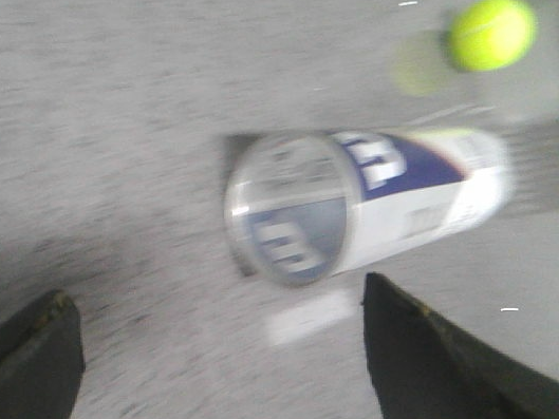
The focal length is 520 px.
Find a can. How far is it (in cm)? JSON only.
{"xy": [353, 208], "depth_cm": 21.7}
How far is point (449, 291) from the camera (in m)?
0.401
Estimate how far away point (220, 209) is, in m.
0.263
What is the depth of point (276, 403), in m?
0.262
